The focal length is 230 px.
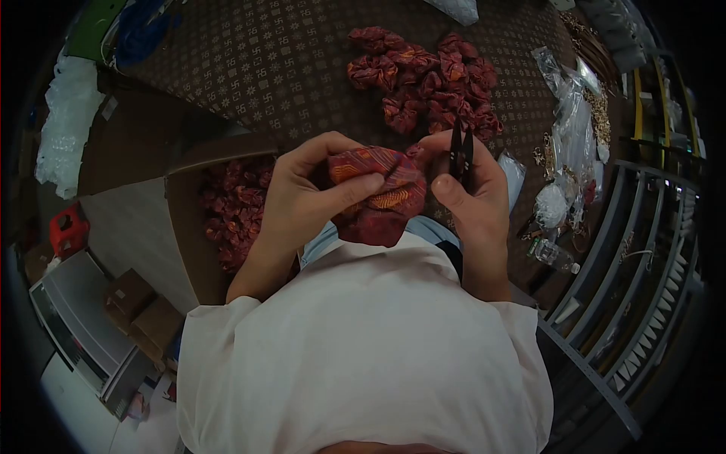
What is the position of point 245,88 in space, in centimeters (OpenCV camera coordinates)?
(-25.9, -31.0, 39.8)

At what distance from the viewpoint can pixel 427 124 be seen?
46.7 cm

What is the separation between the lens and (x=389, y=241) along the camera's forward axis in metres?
0.229

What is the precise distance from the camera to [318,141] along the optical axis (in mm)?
164

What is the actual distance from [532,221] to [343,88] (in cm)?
64.8

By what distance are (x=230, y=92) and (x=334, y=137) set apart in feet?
1.393

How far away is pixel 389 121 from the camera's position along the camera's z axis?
43.9cm

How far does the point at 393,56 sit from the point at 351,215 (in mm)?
396

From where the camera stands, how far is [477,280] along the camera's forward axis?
0.825 feet

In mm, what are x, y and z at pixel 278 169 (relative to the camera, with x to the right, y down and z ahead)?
(-66, -46, 171)

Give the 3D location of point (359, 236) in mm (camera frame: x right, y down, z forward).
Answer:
(-2, 9, 228)

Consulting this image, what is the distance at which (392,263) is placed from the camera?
0.775 feet

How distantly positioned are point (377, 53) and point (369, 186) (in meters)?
0.403

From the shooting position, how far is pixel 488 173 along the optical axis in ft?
0.543

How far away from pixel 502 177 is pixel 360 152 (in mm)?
118

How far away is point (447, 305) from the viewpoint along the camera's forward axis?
183 mm

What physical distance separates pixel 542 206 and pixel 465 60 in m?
0.476

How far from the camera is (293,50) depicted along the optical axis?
38.5 cm
